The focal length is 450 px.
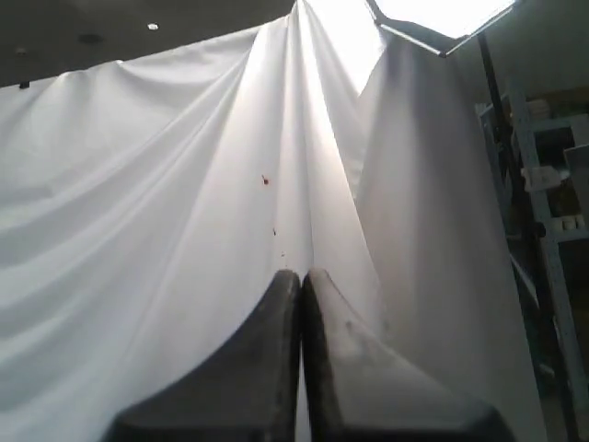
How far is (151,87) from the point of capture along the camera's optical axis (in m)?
1.03

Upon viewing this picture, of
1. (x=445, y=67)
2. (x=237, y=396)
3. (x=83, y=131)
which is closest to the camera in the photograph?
(x=237, y=396)

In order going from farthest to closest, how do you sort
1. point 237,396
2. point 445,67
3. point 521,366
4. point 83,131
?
point 83,131 > point 445,67 > point 521,366 > point 237,396

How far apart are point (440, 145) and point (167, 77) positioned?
0.61m

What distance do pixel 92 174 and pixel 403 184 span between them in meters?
0.67

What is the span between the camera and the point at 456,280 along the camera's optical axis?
2.867ft

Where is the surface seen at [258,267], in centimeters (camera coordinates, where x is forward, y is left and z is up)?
(90.7, 7.1, -12.9)

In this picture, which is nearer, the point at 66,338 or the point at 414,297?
the point at 414,297

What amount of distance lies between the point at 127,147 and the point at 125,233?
196mm

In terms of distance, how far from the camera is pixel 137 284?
95.5cm

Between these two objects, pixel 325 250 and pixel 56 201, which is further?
pixel 56 201

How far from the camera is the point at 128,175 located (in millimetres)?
1001

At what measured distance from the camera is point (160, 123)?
1.02 meters

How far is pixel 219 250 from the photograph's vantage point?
933mm

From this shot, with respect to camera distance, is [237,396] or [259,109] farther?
[259,109]

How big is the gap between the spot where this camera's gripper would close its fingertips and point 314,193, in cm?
76.1

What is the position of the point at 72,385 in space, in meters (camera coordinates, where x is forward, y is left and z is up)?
(0.938, 0.453, -0.373)

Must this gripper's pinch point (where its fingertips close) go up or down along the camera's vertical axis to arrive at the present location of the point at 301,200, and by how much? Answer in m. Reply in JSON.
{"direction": "up", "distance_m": 0.039}

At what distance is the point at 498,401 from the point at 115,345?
0.74 metres

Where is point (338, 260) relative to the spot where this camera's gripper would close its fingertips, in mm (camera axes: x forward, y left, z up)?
(740, -83, -75)

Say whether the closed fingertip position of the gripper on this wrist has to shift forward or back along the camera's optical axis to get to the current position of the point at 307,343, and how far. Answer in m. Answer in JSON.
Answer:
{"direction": "back", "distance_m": 0.022}

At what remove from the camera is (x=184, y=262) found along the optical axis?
93.6 cm

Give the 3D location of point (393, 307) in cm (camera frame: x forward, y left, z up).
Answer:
(87.3, -19.2, -20.0)

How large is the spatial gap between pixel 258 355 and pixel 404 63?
0.94 m

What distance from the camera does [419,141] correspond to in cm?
91.0

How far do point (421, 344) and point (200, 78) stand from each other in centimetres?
72.0

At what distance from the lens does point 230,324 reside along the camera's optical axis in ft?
2.96
